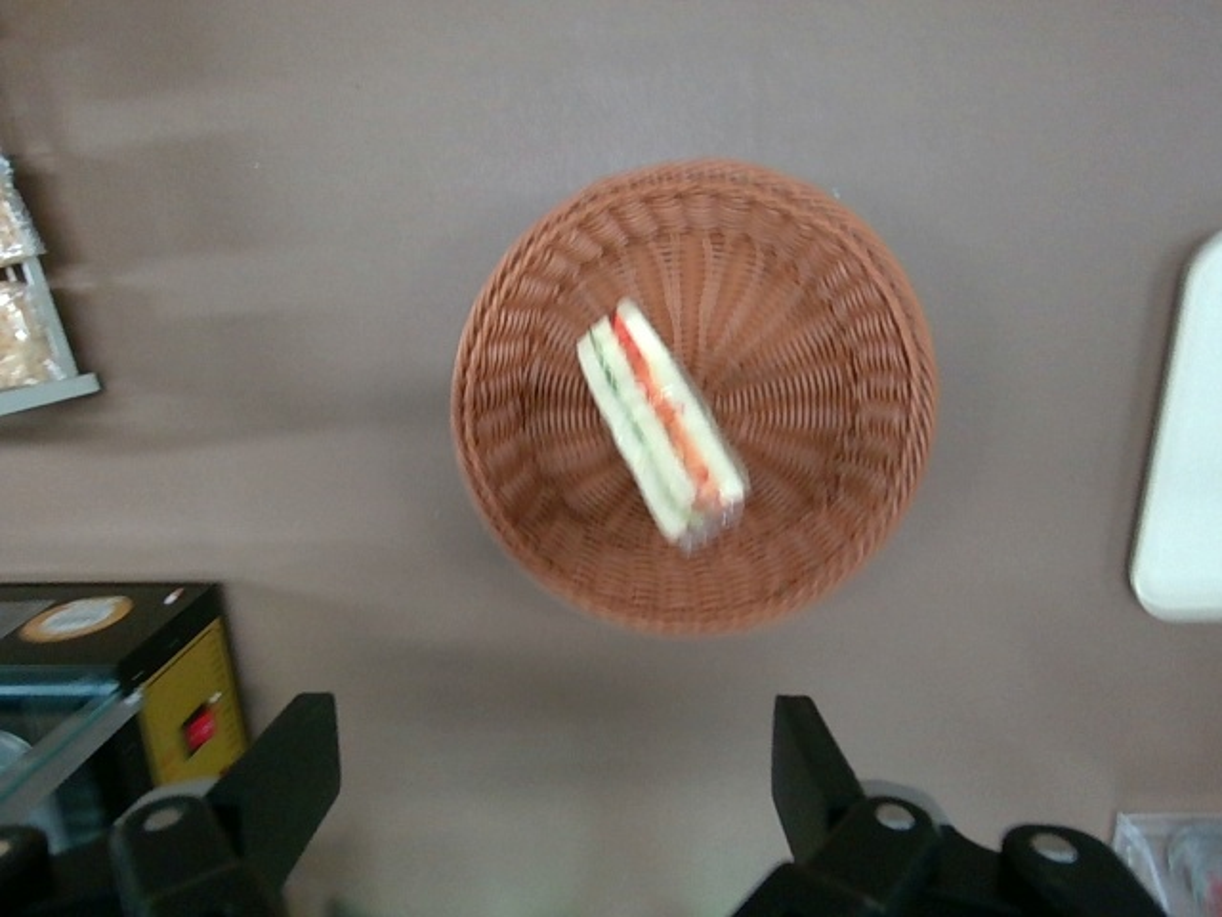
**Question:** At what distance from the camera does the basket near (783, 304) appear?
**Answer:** approx. 19 in

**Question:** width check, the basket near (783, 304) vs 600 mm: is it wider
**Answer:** no

